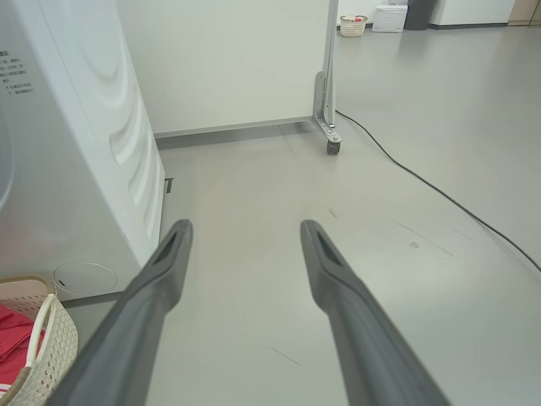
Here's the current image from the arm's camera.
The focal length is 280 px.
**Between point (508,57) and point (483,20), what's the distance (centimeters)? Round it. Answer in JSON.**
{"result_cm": 99}

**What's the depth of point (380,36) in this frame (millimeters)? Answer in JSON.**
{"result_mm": 2571}

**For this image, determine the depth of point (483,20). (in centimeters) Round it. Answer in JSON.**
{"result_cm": 260}

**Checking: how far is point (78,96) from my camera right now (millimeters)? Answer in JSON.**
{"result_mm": 329}

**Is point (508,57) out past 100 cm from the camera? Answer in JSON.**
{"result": true}

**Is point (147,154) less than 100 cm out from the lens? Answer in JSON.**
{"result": true}

